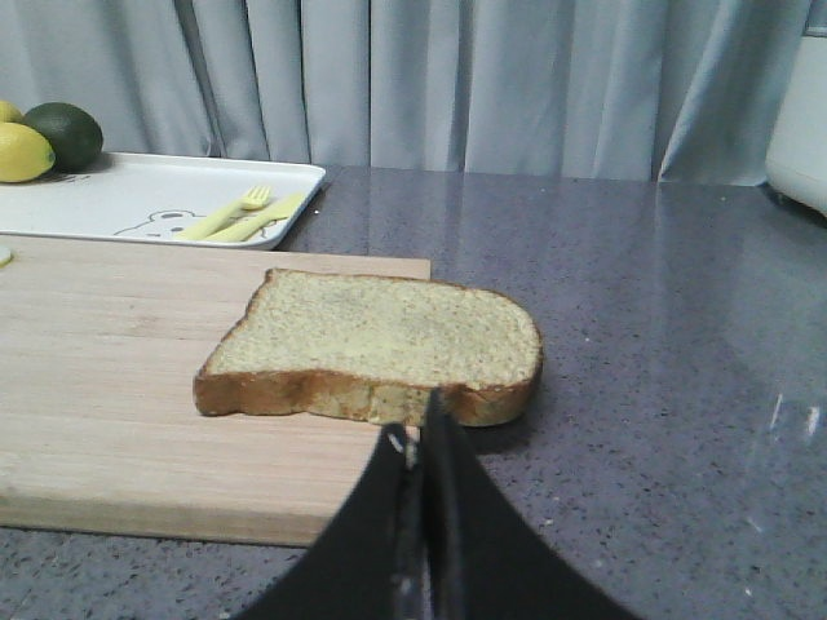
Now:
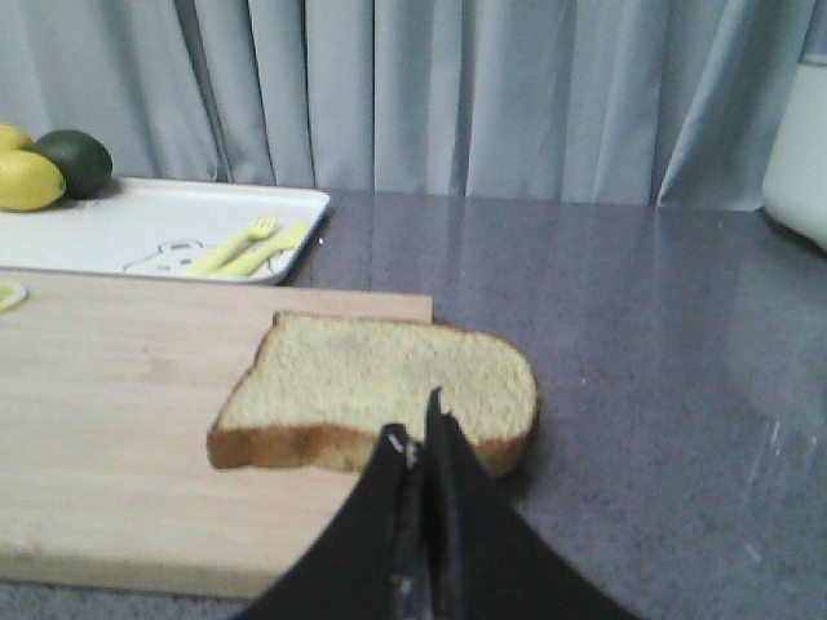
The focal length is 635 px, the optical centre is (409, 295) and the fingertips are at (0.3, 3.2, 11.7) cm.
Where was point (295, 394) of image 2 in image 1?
[287, 343]
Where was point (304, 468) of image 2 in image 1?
[296, 414]
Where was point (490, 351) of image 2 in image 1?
[490, 306]
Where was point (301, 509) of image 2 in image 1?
[293, 452]
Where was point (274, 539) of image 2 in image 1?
[264, 480]
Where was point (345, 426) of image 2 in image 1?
[340, 372]
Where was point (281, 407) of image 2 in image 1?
[272, 355]
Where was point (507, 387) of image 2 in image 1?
[509, 338]
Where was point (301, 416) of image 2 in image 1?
[294, 363]
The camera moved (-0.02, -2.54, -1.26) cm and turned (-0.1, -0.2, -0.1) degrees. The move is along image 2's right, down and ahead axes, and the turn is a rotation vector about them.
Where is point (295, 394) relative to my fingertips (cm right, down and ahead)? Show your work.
In image 1: (287, 343)
Lens distortion: small
With the camera's turn undone = (287, 343) rotated by (0.1, 0.2, 0.1) degrees = (289, 342)
Parallax in y = 342 − 394 = -52 px
Pixels from centre = 342 − 295 = 47 px
Depth = (focal length × move down − pixels from centre × move ahead) / parallax = (635 × (-2.54) − 47 × (-1.26)) / (-52) = (-1612.9 − (-59.22)) / (-52) = -1553.68 / (-52) = 29.9 cm
Right of the camera = (x − centre x) × depth / focal length = (295 − 409) × 29.9 / 635 = -5.4 cm
Down from the camera = (y − centre y) × depth / focal length = (394 − 295) × 29.9 / 635 = 4.7 cm
From the fingertips = (right, down, depth) − fingertips = (-5.4, 4.7, 29.9) − (0.3, 3.2, 11.7) = (-5.7, 1.5, 18.2) cm
Is that point where the fingertips would close? no
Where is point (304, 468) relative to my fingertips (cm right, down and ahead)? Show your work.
In image 1: (296, 414)
Lens distortion: small
With the camera's turn undone = (296, 414) rotated by (0.1, 0.2, 0.1) degrees = (298, 413)
Parallax in y = 413 − 468 = -55 px
Pixels from centre = 413 − 295 = 118 px
Depth = (focal length × move down − pixels from centre × move ahead) / parallax = (635 × (-2.54) − 118 × (-1.26)) / (-55) = (-1612.9 − (-148.68)) / (-55) = -1464.22 / (-55) = 26.6 cm
Right of the camera = (x − centre x) × depth / focal length = (304 − 409) × 26.6 / 635 = -4.4 cm
Down from the camera = (y − centre y) × depth / focal length = (468 − 295) × 26.6 / 635 = 7.2 cm
From the fingertips = (right, down, depth) − fingertips = (-4.4, 7.2, 26.6) − (0.3, 3.2, 11.7) = (-4.7, 4.0, 14.9) cm
Is that point where the fingertips would close? no
